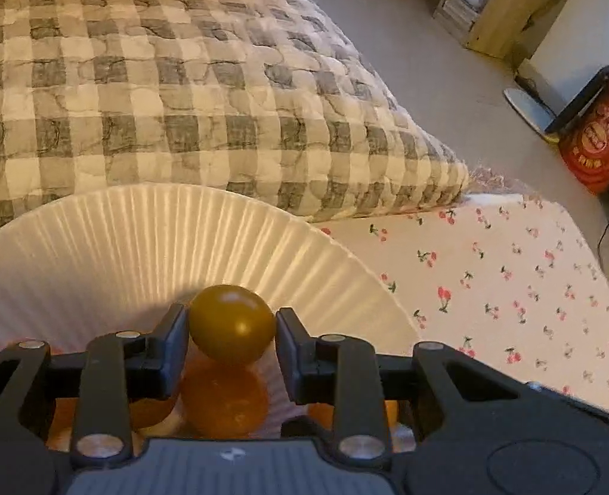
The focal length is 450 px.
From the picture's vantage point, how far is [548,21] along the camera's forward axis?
1562 millimetres

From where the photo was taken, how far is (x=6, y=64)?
159mm

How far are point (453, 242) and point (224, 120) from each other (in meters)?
0.185

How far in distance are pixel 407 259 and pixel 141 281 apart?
169 millimetres

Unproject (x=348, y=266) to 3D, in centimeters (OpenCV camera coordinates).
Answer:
(2.0, 0.9, 19.7)

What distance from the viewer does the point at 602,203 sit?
1.317m

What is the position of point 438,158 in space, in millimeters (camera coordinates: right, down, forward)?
(99, -63, 311)

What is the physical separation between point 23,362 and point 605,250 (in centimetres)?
142.5

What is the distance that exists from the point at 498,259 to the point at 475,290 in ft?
0.150

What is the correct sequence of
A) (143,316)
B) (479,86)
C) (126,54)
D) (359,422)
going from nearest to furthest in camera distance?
(359,422) → (143,316) → (126,54) → (479,86)

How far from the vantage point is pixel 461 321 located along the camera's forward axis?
276mm

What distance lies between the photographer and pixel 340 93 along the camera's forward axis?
0.253 m

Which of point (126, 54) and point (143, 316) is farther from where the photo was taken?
point (126, 54)

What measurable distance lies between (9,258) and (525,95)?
182.0 centimetres

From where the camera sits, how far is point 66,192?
0.174 m

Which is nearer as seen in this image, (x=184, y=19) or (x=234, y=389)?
(x=234, y=389)

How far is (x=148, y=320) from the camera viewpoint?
171mm

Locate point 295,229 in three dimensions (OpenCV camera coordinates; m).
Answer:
(-0.004, -0.008, 0.197)

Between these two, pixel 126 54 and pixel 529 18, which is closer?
pixel 126 54

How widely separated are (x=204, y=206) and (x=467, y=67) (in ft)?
5.334

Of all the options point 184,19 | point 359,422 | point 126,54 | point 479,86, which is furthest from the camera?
point 479,86

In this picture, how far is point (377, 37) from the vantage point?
1.362 meters

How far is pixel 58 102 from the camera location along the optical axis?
0.169 metres
